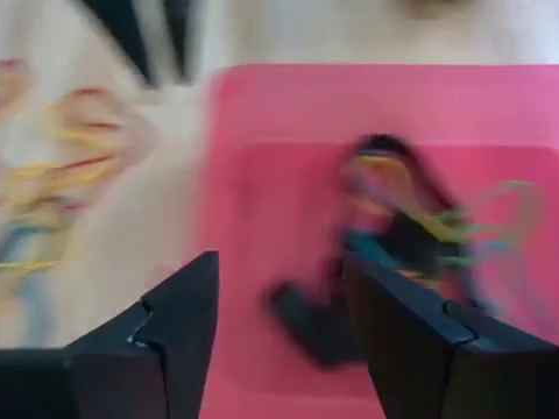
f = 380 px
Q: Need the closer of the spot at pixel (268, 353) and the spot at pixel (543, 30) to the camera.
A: spot at pixel (268, 353)
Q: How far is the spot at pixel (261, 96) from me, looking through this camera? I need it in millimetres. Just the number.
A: 227
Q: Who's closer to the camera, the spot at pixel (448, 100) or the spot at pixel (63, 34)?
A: spot at pixel (448, 100)
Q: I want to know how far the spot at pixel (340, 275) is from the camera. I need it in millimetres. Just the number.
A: 229
